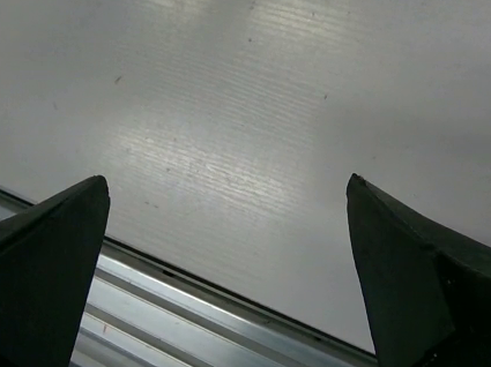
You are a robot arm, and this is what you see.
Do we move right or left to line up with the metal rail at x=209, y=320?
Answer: Left
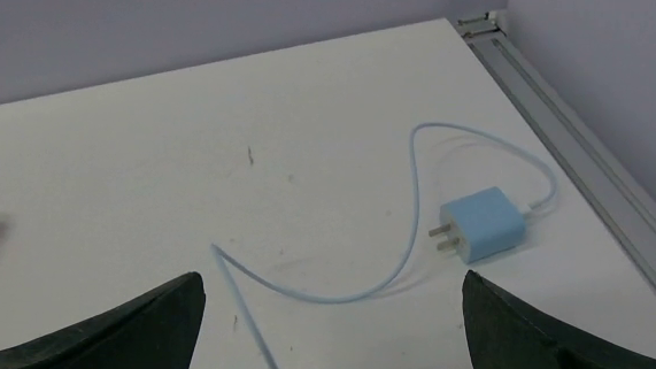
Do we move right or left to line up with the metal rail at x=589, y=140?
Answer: Right
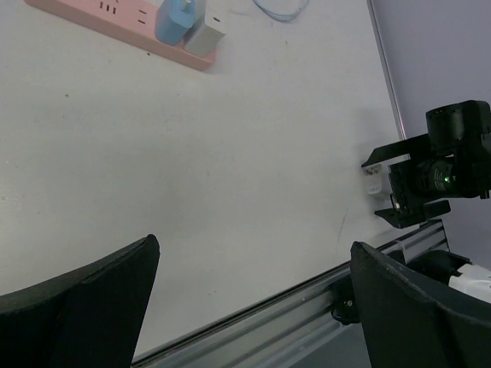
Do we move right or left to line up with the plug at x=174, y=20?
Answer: Left
